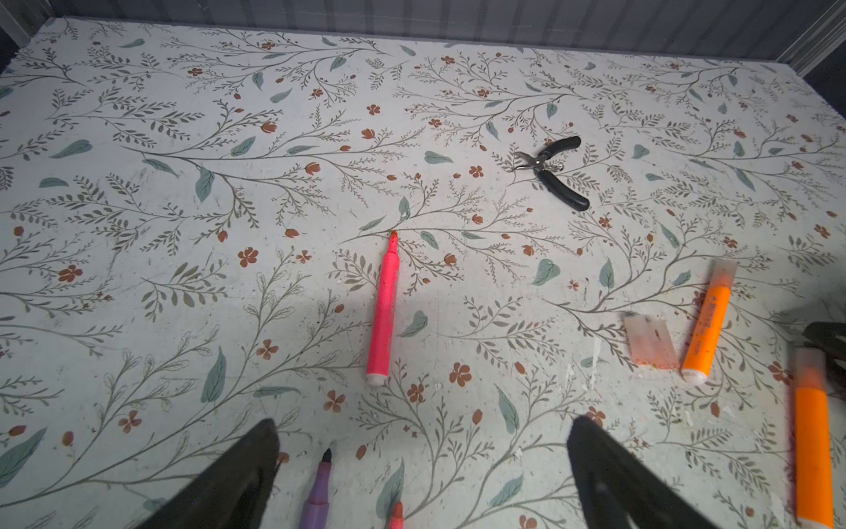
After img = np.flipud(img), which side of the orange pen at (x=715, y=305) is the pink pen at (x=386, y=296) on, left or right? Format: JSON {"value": "left"}
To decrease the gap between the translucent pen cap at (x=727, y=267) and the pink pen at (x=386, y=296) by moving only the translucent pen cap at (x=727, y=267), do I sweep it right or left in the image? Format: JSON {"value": "left"}
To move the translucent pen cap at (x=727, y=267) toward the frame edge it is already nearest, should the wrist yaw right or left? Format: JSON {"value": "left"}
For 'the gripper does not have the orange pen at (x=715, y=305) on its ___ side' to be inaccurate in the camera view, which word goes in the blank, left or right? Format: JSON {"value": "right"}
